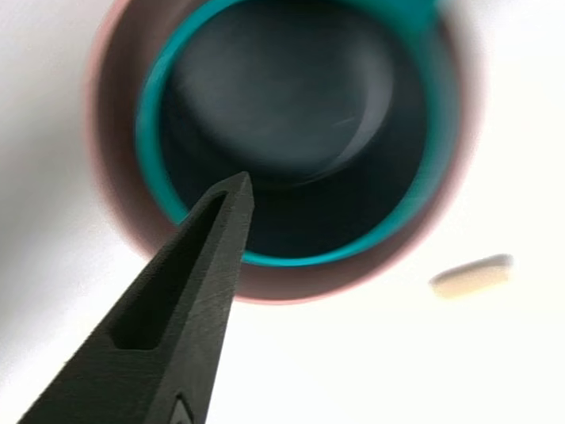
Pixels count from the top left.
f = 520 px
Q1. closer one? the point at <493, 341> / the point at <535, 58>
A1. point at <535, 58>

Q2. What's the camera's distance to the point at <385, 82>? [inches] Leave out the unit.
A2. 9.7

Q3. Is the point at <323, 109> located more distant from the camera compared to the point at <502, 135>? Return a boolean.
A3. false

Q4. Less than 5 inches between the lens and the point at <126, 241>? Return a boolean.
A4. false

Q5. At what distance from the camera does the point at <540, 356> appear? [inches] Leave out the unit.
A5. 15.6

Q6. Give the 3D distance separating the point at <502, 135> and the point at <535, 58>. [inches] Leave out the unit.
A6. 2.0

